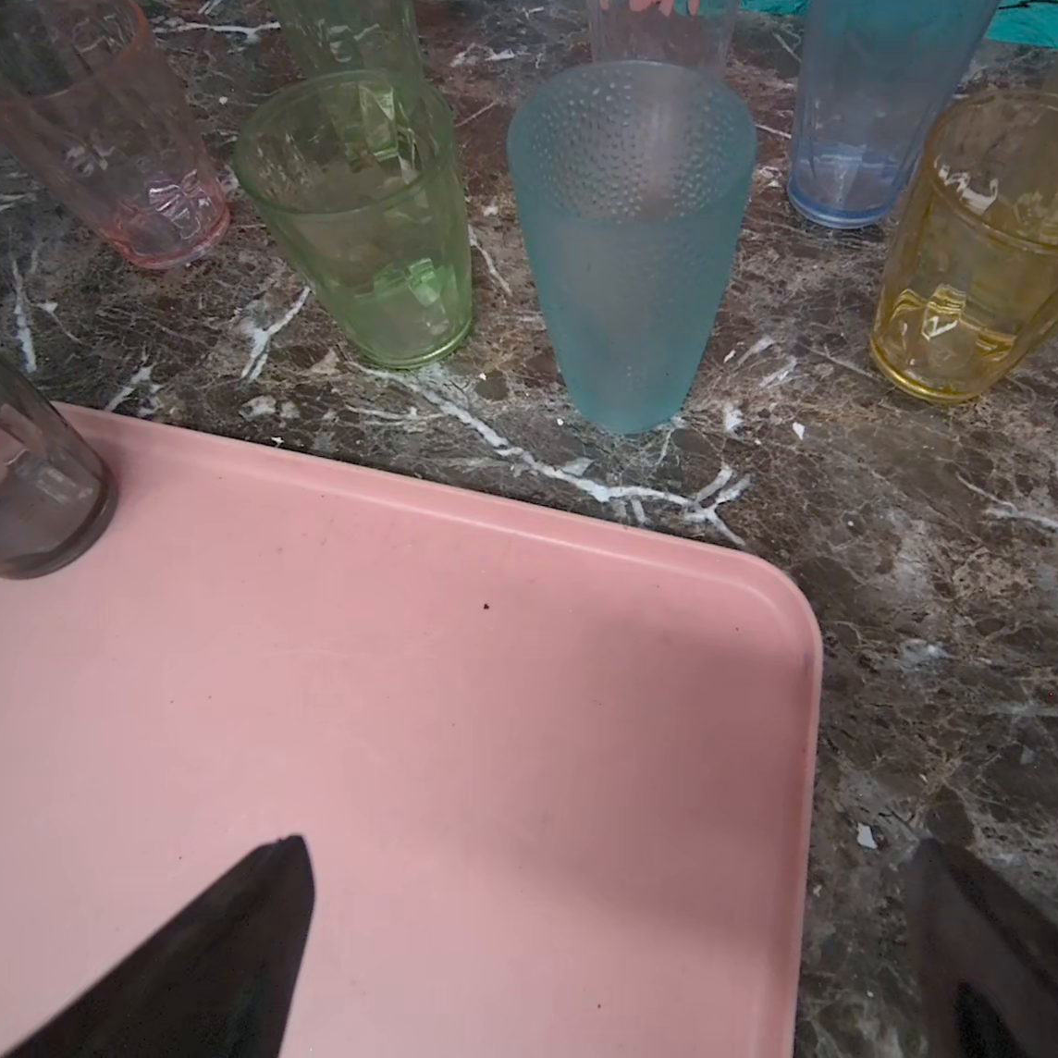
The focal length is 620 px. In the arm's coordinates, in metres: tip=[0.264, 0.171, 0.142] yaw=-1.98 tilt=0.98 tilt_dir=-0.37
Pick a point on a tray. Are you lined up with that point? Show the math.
Tray: at (497, 694)
Spot straight below the gripper: (616, 889)
Gap right in the image ~ -0.044 m
Gap up in the image ~ 0.061 m
Image right, in the arm's axes = (cos(yaw), sin(yaw)) = (cos(-1.98), sin(-1.98)) = (-0.398, -0.917)
Image up, in the arm's axes = (-sin(yaw), cos(yaw)) = (0.917, -0.398)
Move = gap right * image right + gap up * image up = -0.044 * (-0.398, -0.917) + 0.061 * (0.917, -0.398) = (0.073, 0.016) m
Target = tip + move = (0.264, 0.171) + (0.073, 0.016) = (0.337, 0.187) m
Length of the move = sqrt(0.073**2 + 0.016**2) = 0.075 m
Lined up (within 0.02 m)? 0.075 >= 0.02, so no
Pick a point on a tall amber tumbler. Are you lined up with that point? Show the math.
Tall amber tumbler: at (965, 277)
Spot straight below the gripper: (616, 889)
Gap right in the image ~ 0.134 m
Gap up in the image ~ 0.182 m
Image right, in the arm's axes = (cos(yaw), sin(yaw)) = (cos(-1.98), sin(-1.98)) = (-0.398, -0.917)
Image up, in the arm's axes = (-sin(yaw), cos(yaw)) = (0.917, -0.398)
Move = gap right * image right + gap up * image up = 0.134 * (-0.398, -0.917) + 0.182 * (0.917, -0.398) = (0.114, -0.195) m
Target = tip + move = (0.264, 0.171) + (0.114, -0.195) = (0.378, -0.024) m
Length of the move = sqrt(0.114**2 + (-0.195)**2) = 0.226 m
Lined up (within 0.02 m)? 0.226 >= 0.02, so no
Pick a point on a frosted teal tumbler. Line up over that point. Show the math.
Frosted teal tumbler: at (633, 142)
Spot straight below the gripper: (616, 889)
Gap right in the image ~ 0.012 m
Gap up in the image ~ 0.220 m
Image right, in the arm's axes = (cos(yaw), sin(yaw)) = (cos(-1.98), sin(-1.98)) = (-0.398, -0.917)
Image up, in the arm's axes = (-sin(yaw), cos(yaw)) = (0.917, -0.398)
Move = gap right * image right + gap up * image up = 0.012 * (-0.398, -0.917) + 0.220 * (0.917, -0.398) = (0.197, -0.099) m
Target = tip + move = (0.264, 0.171) + (0.197, -0.099) = (0.461, 0.072) m
Length of the move = sqrt(0.197**2 + (-0.099)**2) = 0.220 m
Already lined up (within 0.02 m)? 0.220 >= 0.02, so no
